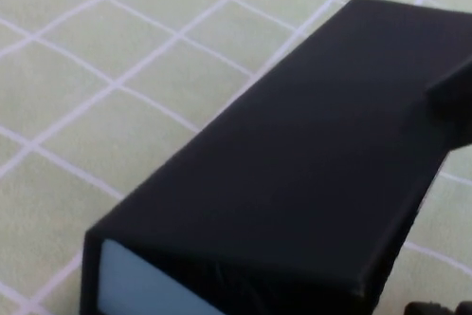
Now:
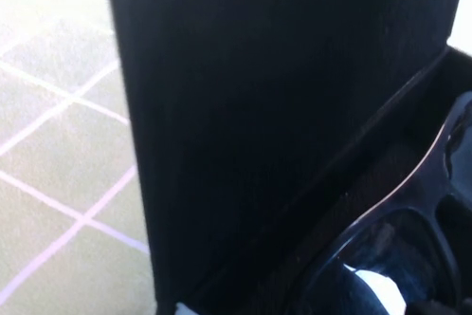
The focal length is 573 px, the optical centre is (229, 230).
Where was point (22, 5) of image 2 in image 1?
out of view
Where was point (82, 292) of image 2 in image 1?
[23, 212]
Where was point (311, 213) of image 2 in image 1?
hidden
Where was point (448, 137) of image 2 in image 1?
hidden
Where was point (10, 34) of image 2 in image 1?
out of view
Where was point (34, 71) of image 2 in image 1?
out of view
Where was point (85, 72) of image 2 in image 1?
[48, 15]
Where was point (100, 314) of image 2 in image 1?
[38, 232]
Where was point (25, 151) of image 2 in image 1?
out of view
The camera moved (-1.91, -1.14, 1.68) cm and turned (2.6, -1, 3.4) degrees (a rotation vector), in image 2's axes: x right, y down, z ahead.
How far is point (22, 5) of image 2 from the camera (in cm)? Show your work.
Same point in image 1: out of view, so can't triangulate
Depth by eye ≈ 25.6 cm
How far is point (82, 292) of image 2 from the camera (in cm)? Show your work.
Same point in image 1: (23, 212)
Lens distortion: small
Without the rotation = (23, 212) rotated by (-2.6, 1, -3.4) degrees = (34, 250)
Disparity in x = 34 − 82 = -48 px
Pixels from centre = 34 − 229 = -195 px
Depth = (focal length × move right − pixels from centre × move ahead) / disparity = (573 × (-1.91) − (-195) × 1.68) / (-48) = (-1094.43 − (-327.6)) / (-48) = -766.83 / (-48) = 16.0 cm
